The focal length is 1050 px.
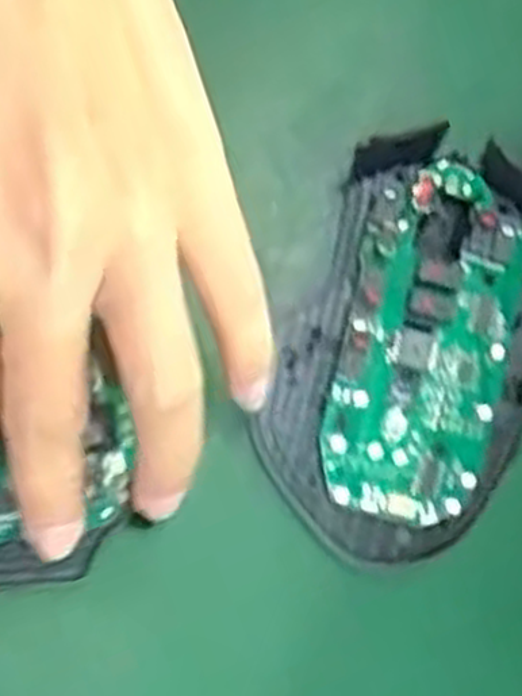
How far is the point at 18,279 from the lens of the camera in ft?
0.67

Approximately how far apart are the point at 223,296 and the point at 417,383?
0.254 ft

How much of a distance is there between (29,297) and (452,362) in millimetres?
128

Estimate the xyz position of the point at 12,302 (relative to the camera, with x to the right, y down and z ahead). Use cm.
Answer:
(-4.8, -0.9, 20.7)

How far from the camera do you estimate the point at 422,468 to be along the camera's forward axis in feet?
0.92

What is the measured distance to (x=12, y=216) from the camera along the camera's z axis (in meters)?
0.20

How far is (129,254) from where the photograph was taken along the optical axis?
0.21 meters

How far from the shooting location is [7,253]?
7.90 inches

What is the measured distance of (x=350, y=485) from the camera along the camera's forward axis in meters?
0.28

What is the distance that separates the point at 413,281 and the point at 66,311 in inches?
4.41

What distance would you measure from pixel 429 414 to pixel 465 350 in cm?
2.1

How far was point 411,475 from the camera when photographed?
0.28 meters

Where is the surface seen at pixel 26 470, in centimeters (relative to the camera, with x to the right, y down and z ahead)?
(-5.3, 2.8, 23.5)

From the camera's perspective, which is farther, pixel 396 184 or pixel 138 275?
pixel 396 184

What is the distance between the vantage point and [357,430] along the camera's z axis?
28.1 centimetres

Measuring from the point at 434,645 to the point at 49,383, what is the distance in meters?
0.17

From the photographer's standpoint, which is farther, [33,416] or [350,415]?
[350,415]

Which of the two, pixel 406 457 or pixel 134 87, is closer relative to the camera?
pixel 134 87

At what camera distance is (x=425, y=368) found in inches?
11.25

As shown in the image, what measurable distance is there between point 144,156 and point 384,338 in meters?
0.10

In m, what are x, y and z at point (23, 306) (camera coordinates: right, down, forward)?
(-0.046, -0.008, 0.207)
